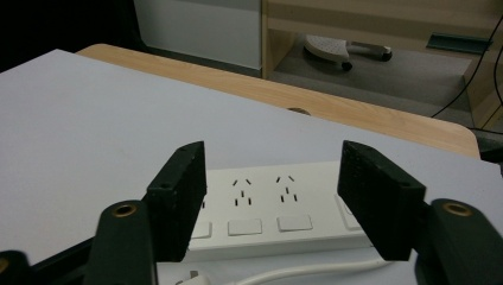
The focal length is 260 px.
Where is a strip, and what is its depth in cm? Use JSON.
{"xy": [267, 206], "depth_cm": 24.0}
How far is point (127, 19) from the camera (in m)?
1.595
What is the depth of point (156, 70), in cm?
52.8
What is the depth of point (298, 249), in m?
0.225
